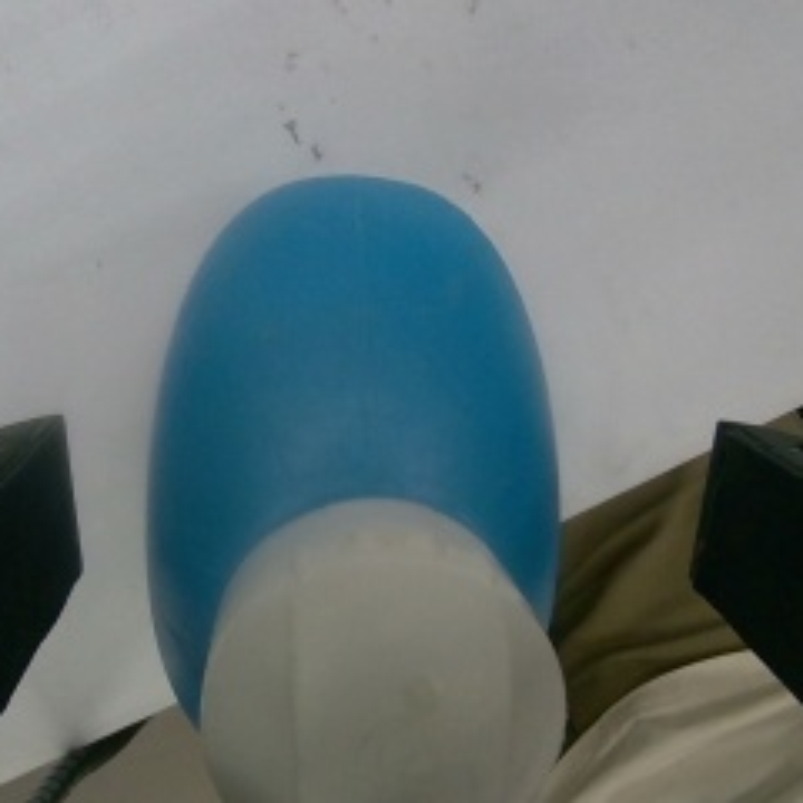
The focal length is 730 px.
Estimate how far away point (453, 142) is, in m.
0.231
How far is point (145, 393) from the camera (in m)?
0.246
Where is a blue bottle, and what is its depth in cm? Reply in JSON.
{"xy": [356, 403], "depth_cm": 6.8}
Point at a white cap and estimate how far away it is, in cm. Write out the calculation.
Pixel: (383, 667)
Opposite edges: (212, 650), (553, 650)
Apparent span = 553 - 212 = 341 px
Real span ≈ 2.6 cm
Distance = focal length * real span / apparent span = 730 * 2.6 / 341 = 5.6 cm
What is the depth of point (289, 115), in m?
0.227
